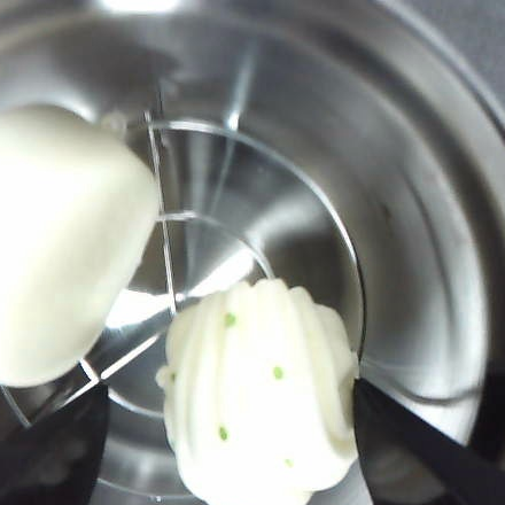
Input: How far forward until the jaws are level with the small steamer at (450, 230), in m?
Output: Estimated 0.056 m.
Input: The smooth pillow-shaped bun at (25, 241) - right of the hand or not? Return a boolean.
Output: false
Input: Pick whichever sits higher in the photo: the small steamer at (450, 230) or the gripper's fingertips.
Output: In the photo, the small steamer at (450, 230) appears higher than the gripper's fingertips.
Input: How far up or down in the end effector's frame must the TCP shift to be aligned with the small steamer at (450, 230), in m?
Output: It's 0.025 m up.
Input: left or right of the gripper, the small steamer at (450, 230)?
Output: Right.
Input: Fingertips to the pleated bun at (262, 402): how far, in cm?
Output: Around 0.8 cm, I'd say.
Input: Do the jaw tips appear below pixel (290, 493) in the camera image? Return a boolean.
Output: False.
